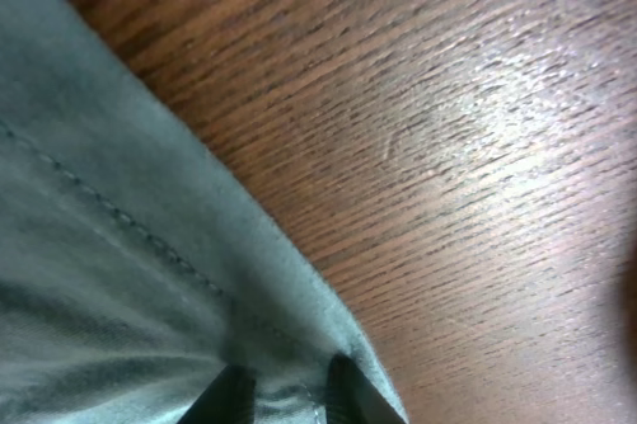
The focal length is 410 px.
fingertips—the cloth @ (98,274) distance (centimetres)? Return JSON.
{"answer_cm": 5}
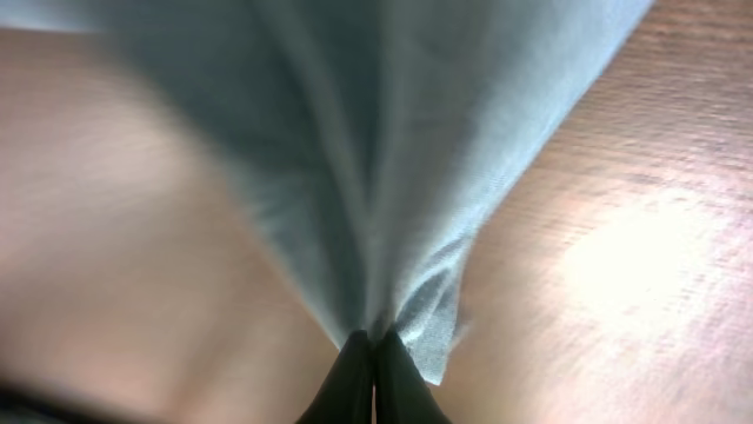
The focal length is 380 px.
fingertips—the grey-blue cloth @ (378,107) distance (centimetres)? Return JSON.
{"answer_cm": 6}
